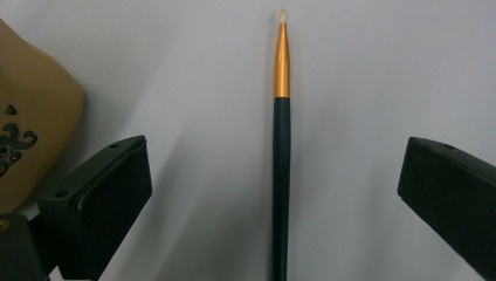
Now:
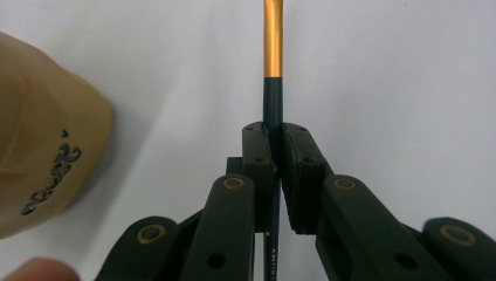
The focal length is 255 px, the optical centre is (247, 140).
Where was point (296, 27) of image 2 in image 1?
[297, 13]
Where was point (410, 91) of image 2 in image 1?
[420, 87]
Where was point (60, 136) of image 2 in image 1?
[4, 112]
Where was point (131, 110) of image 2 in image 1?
[107, 97]
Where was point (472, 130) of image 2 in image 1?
[489, 131]
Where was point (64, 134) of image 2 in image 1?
[12, 110]
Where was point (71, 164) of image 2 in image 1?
[22, 152]
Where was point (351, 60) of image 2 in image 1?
[356, 50]
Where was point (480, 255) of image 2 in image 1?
on the gripper
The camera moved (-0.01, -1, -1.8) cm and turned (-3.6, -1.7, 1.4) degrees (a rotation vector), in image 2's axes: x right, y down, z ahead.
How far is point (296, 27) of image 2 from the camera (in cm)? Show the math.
Same point in image 1: (297, 13)
Lens distortion: small
Corrected for the turn = (297, 13) rotated by (3.6, 1.7, -1.4) degrees = (303, -10)
Shift in y = -10 - 27 = -37 px
Pixels from centre = -10 - 140 = -150 px
Depth = (focal length × move down - pixels from centre × move ahead) / shift = (255 × (-1) - (-150) × (-1.8)) / (-37) = (-255 - 270) / (-37) = -525 / (-37) = 14.2 cm
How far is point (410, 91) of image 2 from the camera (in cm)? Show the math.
Same point in image 1: (420, 87)
Lens distortion: small
Corrected for the turn = (420, 87) rotated by (3.6, 1.7, -1.4) degrees = (433, 64)
Shift in y = 64 - 91 = -27 px
Pixels from centre = 64 - 140 = -76 px
Depth = (focal length × move down - pixels from centre × move ahead) / shift = (255 × (-1) - (-76) × (-1.8)) / (-27) = (-255 - 136.8) / (-27) = -391.8 / (-27) = 14.5 cm
